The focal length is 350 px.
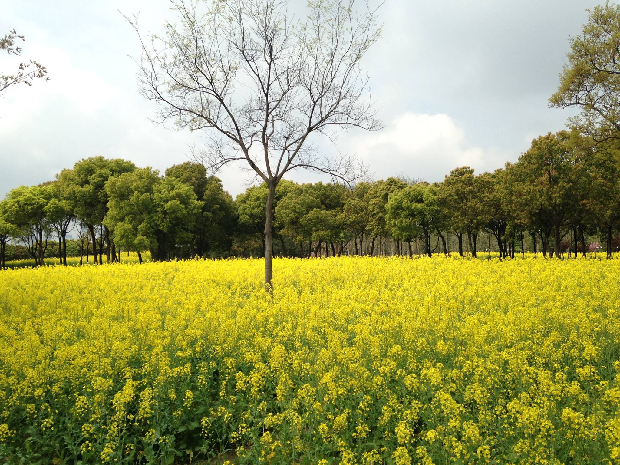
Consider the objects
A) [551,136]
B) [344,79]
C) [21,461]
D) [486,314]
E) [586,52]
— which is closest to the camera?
[21,461]

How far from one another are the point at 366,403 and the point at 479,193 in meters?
33.2

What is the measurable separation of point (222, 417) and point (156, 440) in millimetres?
955

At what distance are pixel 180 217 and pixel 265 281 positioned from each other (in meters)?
26.2

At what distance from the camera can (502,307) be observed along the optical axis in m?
9.94

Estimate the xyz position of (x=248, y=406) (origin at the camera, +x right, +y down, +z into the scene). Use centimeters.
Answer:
(-99, 278, 563)

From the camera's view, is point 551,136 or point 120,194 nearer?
point 551,136

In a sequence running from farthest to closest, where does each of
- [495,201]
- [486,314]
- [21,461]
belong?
[495,201], [486,314], [21,461]

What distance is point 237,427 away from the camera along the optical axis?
17.8 ft

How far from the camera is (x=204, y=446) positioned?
16.1ft

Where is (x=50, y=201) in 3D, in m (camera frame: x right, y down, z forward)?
(-26.68, -3.22, 36.12)

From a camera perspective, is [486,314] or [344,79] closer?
[486,314]

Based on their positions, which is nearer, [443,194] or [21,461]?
[21,461]

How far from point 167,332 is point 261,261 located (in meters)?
22.3

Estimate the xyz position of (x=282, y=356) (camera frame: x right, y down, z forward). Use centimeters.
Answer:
(-50, 225, 637)

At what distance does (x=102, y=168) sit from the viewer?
40.8 m

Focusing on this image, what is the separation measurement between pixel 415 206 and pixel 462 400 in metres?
32.4

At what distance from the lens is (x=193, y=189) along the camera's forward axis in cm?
4606

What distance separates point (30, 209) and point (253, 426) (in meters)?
41.4

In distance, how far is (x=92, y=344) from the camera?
7.27 m

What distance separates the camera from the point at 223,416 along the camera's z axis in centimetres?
524

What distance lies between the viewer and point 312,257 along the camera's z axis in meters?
42.0

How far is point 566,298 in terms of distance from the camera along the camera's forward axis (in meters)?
9.76
